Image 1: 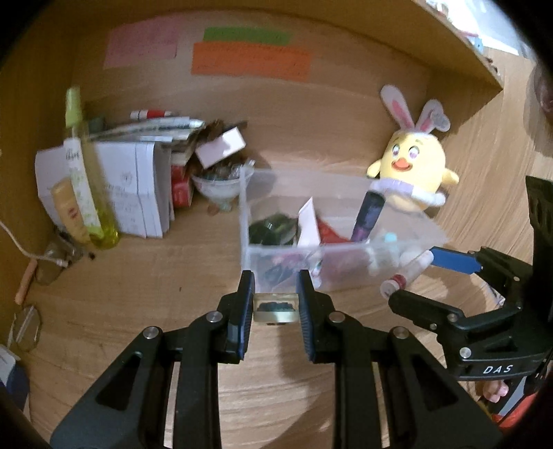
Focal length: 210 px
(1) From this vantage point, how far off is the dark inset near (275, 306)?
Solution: Around 112 millimetres
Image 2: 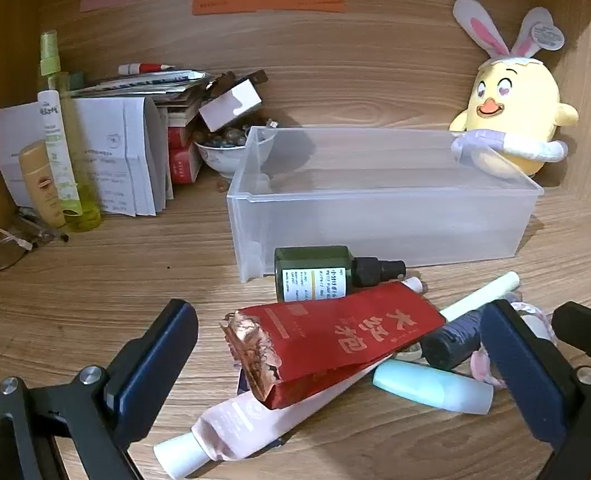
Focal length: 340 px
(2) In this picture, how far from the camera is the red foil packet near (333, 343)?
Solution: Around 180 millimetres
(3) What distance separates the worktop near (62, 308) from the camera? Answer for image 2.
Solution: Around 242 millimetres
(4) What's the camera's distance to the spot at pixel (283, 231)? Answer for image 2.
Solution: Around 249 millimetres
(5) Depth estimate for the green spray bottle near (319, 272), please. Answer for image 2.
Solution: Around 227 millimetres
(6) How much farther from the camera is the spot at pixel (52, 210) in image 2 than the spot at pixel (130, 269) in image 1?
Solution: 107 millimetres
